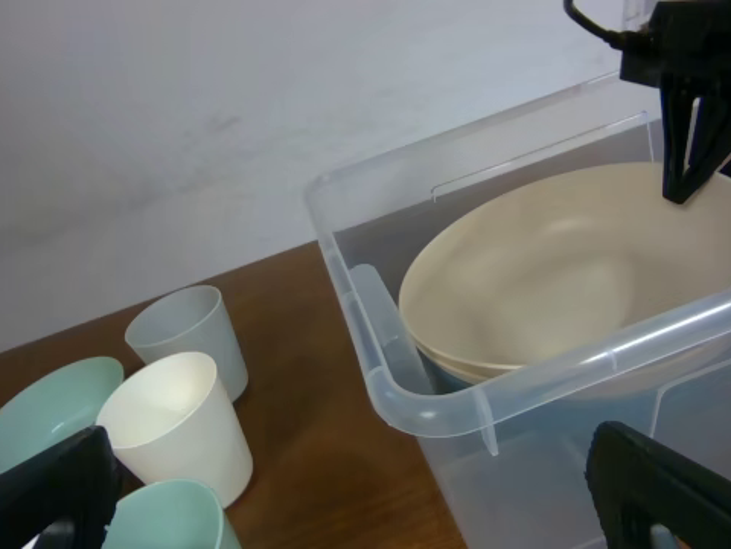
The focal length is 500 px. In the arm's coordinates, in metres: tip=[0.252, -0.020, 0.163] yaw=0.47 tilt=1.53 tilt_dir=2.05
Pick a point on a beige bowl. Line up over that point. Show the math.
Beige bowl: pixel (541, 260)
Going straight down, the gripper lands: below the image
Offset right in the image: about 0.105 m
Offset up in the image: about 0.261 m
Image right, in the arm's axes = (cos(yaw), sin(yaw)) = (cos(0.47), sin(0.47)) = (0.892, 0.453)
Image up, in the arm's axes = (-sin(yaw), cos(yaw)) = (-0.453, 0.892)
Move = offset right * image right + offset up * image up = 0.105 * (0.892, 0.453) + 0.261 * (-0.453, 0.892) = (-0.025, 0.280) m
Goal = tip + move = (0.252, -0.020) + (-0.025, 0.280) = (0.227, 0.260) m
Distance to move = sqrt((-0.025)^2 + 0.280^2) = 0.281 m
Lined up before the move (within 0.02 m)? 0.281 >= 0.02, so no
